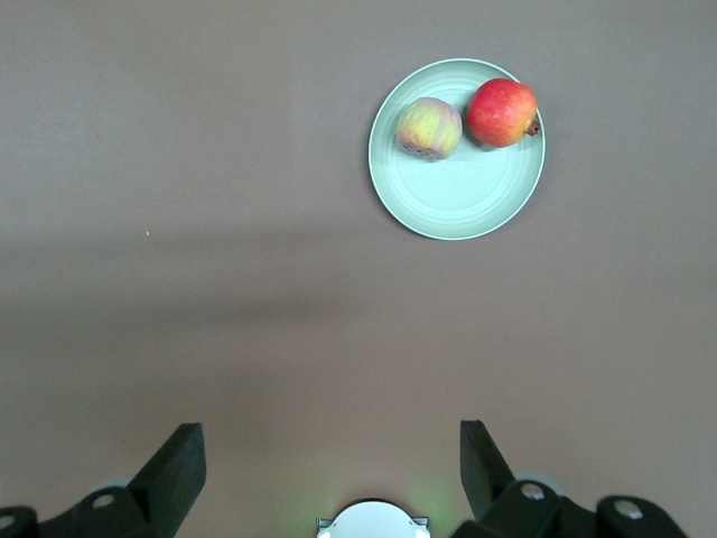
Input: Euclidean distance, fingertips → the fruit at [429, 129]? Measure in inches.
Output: The fruit at [429, 129] is 15.8 in away.
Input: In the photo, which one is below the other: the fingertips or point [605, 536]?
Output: Point [605, 536] appears below the fingertips in the photo.
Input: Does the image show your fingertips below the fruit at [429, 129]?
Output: Yes.
